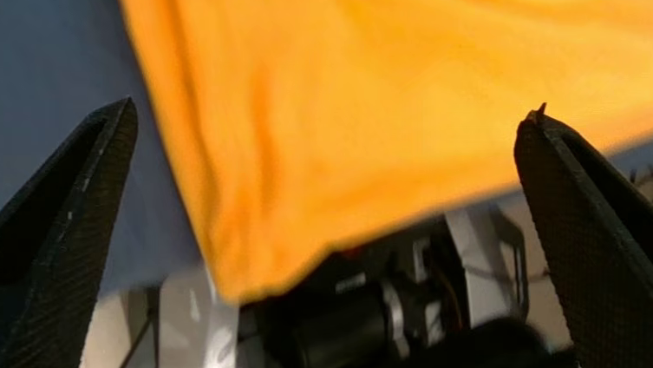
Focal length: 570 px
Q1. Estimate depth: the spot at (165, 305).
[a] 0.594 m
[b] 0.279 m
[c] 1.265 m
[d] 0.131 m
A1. a

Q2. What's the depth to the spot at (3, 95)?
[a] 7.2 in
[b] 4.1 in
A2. a

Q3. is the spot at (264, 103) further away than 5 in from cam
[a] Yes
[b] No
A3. a

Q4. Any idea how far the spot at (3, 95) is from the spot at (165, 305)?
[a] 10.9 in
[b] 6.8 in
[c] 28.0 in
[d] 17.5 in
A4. d

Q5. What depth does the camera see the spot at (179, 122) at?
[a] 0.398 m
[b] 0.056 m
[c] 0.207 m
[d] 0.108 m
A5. c

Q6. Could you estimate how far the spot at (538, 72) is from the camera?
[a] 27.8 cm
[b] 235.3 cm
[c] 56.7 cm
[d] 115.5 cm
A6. a

